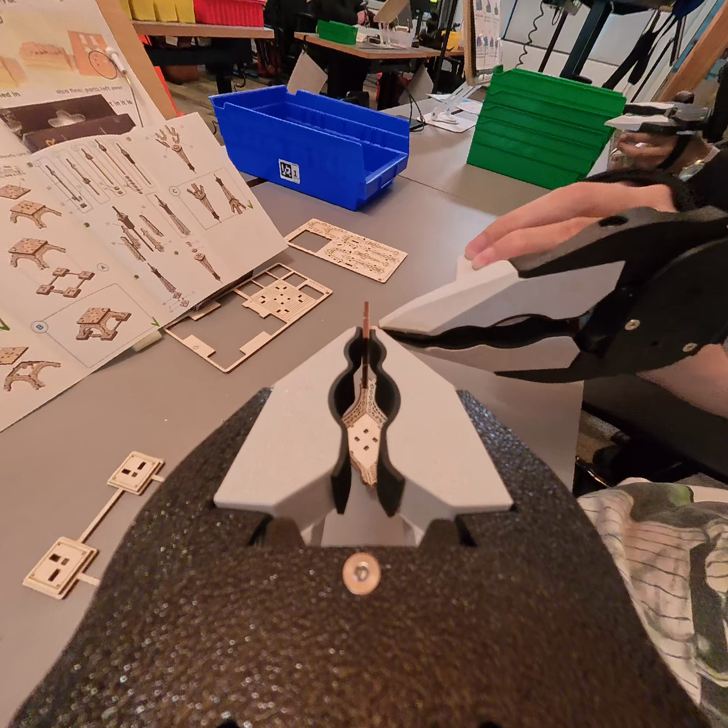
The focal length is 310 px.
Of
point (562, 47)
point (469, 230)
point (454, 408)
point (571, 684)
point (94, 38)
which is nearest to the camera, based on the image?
point (571, 684)

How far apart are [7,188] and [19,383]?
0.157 m

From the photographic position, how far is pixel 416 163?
0.747 meters

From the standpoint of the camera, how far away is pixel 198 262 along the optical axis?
32.1 centimetres

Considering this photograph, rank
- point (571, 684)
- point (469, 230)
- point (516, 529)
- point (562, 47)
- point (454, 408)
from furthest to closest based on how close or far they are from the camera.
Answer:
point (562, 47), point (469, 230), point (454, 408), point (516, 529), point (571, 684)

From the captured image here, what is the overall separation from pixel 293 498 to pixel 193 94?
15.829 ft

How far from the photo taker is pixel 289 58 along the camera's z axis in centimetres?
311.3

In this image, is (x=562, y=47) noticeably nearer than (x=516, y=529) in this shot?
No

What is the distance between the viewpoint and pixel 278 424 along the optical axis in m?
0.084

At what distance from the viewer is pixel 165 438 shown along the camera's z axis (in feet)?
0.785

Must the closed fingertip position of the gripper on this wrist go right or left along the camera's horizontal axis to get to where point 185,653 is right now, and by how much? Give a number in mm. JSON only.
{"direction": "left", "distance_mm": 24}

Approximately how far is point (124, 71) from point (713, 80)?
5.165 metres

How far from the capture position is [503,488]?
0.068m

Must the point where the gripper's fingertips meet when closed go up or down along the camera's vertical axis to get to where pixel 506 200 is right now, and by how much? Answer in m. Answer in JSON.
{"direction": "up", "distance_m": 0.341}

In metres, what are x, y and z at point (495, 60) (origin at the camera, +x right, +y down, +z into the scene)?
(0.430, -0.990, 0.997)

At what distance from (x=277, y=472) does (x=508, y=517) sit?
51 mm

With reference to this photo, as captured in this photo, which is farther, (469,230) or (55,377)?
(469,230)

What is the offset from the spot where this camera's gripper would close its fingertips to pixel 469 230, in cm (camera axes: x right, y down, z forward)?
(18.9, -22.4, 39.4)

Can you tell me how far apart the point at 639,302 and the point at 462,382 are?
0.633 ft

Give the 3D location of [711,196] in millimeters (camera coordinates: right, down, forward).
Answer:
(613, -296, 540)

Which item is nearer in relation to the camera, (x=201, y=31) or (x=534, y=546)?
(x=534, y=546)

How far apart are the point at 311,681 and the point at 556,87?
3.091ft

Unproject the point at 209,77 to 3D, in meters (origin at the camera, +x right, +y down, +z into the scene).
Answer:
(-1.952, -3.633, 3.868)

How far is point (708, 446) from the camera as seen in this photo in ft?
1.128

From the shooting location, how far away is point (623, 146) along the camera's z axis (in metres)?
0.622

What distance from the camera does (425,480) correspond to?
69mm

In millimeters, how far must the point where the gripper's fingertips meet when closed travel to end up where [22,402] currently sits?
278
